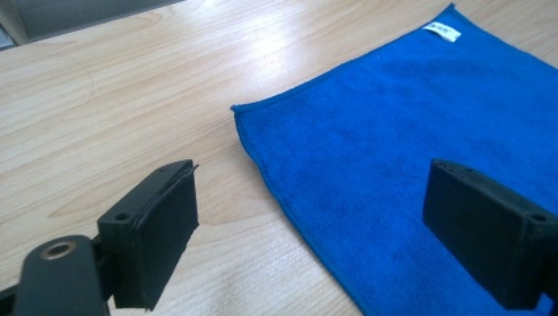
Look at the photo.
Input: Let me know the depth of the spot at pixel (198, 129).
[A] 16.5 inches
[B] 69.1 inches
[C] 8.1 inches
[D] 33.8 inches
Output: C
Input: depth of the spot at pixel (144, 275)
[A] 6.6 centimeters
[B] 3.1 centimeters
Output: A
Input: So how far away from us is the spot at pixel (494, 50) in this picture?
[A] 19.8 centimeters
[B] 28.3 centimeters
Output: B
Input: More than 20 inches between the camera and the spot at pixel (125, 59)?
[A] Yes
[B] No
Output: B
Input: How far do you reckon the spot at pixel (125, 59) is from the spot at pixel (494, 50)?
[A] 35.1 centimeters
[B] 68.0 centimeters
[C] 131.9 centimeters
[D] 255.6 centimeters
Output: A
